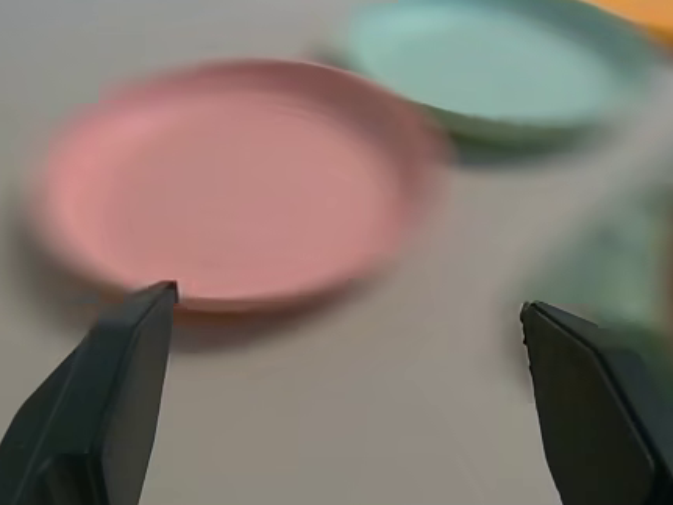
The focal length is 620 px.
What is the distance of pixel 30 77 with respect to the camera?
0.410 metres

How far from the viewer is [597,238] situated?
0.926 ft

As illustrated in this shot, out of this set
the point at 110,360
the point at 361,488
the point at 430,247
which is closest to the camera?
the point at 110,360

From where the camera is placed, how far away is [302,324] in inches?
9.99

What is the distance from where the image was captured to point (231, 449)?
21.9 centimetres

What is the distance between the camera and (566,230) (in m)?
0.288

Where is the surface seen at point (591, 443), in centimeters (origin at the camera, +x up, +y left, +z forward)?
(-3.0, -4.0, 9.8)

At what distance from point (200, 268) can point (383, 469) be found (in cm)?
11.0

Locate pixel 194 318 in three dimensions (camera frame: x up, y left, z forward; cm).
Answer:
(-2.8, 6.1, 25.8)

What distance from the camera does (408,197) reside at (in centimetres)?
27.9

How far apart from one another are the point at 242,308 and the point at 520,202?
0.146 meters

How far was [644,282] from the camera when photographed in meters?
0.261

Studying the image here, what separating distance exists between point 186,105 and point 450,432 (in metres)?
0.224

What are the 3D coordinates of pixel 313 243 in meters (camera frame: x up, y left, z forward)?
(0.004, 0.011, 0.268)

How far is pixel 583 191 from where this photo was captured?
12.16 inches

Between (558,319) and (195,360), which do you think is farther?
(195,360)

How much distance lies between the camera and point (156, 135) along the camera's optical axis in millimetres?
330

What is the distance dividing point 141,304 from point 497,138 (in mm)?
253

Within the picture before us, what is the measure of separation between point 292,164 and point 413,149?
60mm

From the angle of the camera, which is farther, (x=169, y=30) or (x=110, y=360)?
(x=169, y=30)

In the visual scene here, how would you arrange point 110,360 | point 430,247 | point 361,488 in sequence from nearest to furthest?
point 110,360 → point 361,488 → point 430,247

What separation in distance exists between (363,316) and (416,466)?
2.69 inches

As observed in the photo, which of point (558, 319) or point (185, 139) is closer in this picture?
point (558, 319)
